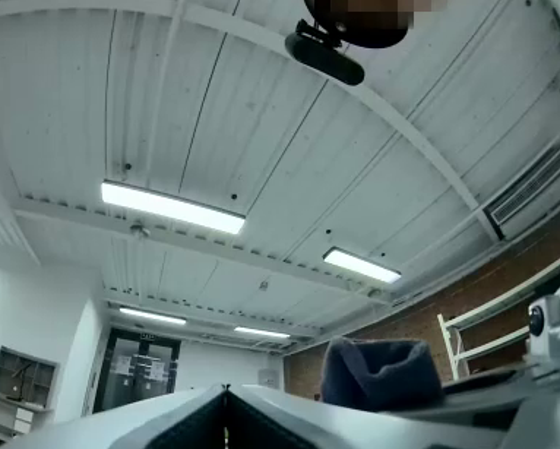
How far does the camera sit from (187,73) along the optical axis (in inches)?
53.95

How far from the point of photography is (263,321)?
178.33 inches

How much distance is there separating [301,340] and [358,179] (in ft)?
13.723

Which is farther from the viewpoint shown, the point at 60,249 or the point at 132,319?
the point at 132,319

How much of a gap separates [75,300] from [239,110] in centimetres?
324.0

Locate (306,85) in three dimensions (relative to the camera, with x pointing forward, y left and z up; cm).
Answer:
(157.4, -22.3, 100.8)

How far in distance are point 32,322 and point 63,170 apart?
2.187 metres

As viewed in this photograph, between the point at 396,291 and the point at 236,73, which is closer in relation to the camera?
the point at 236,73

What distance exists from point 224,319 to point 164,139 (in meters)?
3.624

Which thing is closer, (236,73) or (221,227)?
(236,73)

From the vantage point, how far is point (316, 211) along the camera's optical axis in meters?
2.430

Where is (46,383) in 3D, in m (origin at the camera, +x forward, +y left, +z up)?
(1.187, 2.732, -1.798)

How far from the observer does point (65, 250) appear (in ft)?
7.425

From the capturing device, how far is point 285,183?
214.3 cm

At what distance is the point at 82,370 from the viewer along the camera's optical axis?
6.548ft

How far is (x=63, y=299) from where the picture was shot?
6.642 feet

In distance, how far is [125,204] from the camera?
4.916ft

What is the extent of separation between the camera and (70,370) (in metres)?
1.628

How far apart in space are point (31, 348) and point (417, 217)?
518.3 centimetres

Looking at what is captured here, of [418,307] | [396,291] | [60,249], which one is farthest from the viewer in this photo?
[396,291]

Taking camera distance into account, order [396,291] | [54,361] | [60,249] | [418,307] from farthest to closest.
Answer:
[396,291] > [418,307] > [60,249] > [54,361]

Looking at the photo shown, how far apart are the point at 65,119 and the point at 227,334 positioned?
4646mm

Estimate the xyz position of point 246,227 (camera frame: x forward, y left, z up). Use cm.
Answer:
(247.9, 37.3, -2.7)
